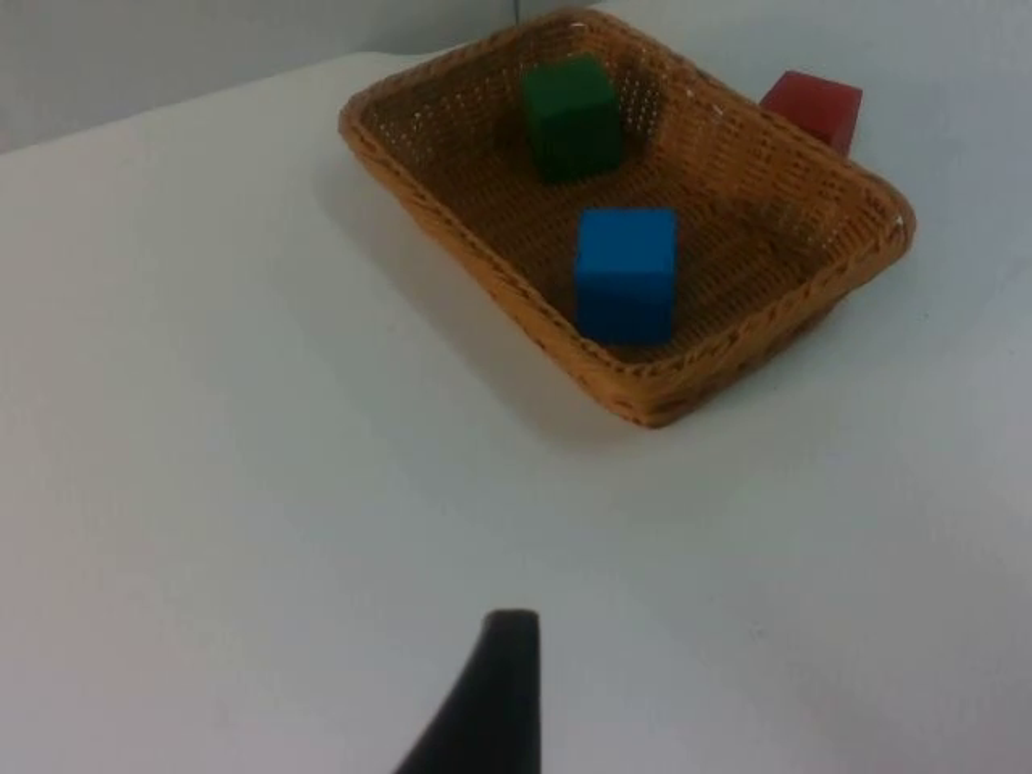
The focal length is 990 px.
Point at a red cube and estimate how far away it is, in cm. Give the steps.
Location: (815, 108)
Endpoints: (779, 79), (856, 125)
Size in the image = √((856 − 779)² + (125 − 79)²) = 90 px
Actual size ≈ 5.2 cm
Depth = focal length × actual size ÷ size in the image = 990 × 5.2 ÷ 90 = 57.2 cm
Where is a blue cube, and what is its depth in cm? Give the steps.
Location: (628, 271)
Endpoints: (625, 208), (625, 345)
Size in the image = 345 − 208 = 137 px
Actual size ≈ 7.0 cm
Depth = focal length × actual size ÷ size in the image = 990 × 7.0 ÷ 137 = 50.6 cm
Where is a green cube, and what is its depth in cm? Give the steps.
Location: (573, 118)
Endpoints: (559, 61), (587, 177)
Size in the image = √((587 − 559)² + (177 − 61)²) = 119 px
Actual size ≈ 7.0 cm
Depth = focal length × actual size ÷ size in the image = 990 × 7.0 ÷ 119 = 58.2 cm
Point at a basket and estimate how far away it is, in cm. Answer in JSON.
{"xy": [460, 242], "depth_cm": 50.0}
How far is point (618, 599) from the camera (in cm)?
43.7
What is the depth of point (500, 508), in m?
0.472
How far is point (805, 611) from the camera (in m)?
0.429
